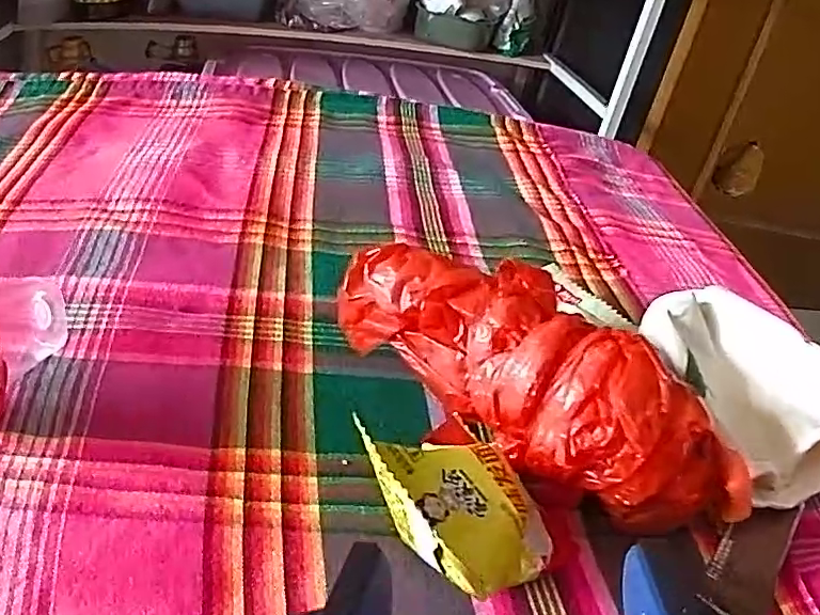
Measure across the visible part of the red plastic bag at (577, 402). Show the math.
Actual size ≈ 13.7 cm
Opposite edges: (355, 255), (748, 515)
Apparent size = √((748 - 355)² + (515 - 255)²) = 471 px
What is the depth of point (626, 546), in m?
0.188
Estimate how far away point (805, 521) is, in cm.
21.6
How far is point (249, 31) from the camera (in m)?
0.900
